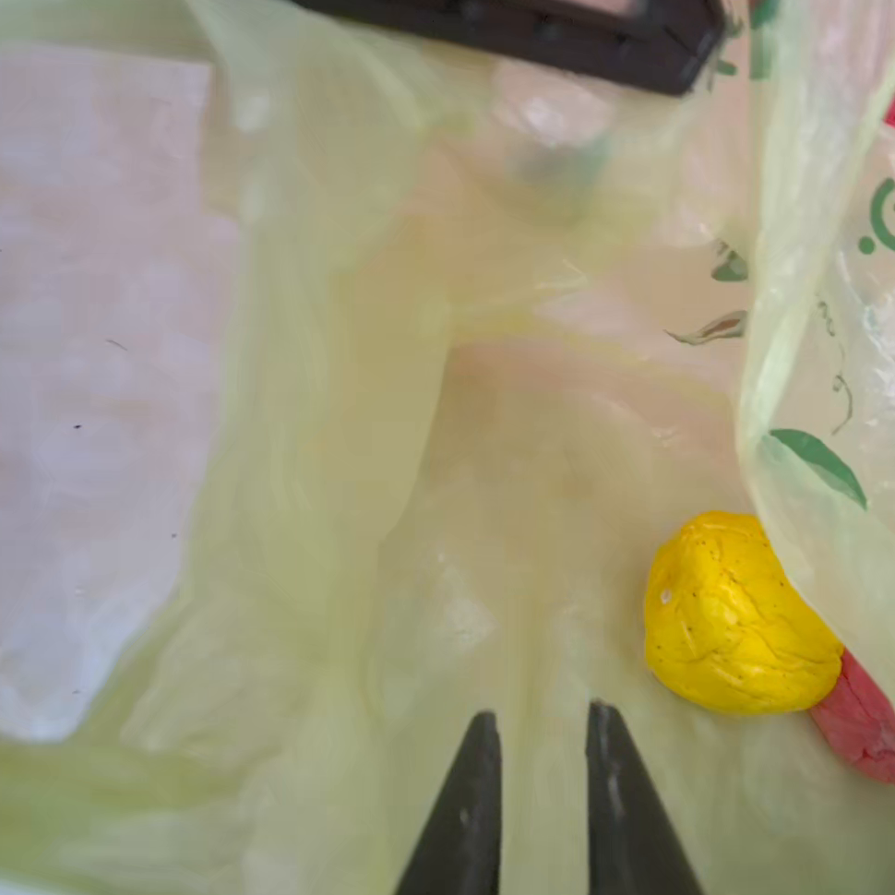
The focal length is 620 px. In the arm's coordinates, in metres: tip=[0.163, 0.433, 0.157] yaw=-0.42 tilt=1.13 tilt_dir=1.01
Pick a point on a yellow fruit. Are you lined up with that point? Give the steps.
Yellow fruit: at (734, 620)
Spot straight below the gripper: (413, 830)
Offset right in the image: about 0.096 m
Offset up in the image: about 0.056 m
Image right, in the arm's axes = (cos(yaw), sin(yaw)) = (cos(-0.42), sin(-0.42)) = (0.913, -0.408)
Image up, in the arm's axes = (-sin(yaw), cos(yaw)) = (0.408, 0.913)
Move = offset right * image right + offset up * image up = 0.096 * (0.913, -0.408) + 0.056 * (0.408, 0.913) = (0.110, 0.012) m
New position = tip + move = (0.163, 0.433) + (0.110, 0.012) = (0.273, 0.445) m
Distance to move = sqrt(0.110^2 + 0.012^2) = 0.111 m
Lined up (within 0.02 m)? 0.111 >= 0.02, so no
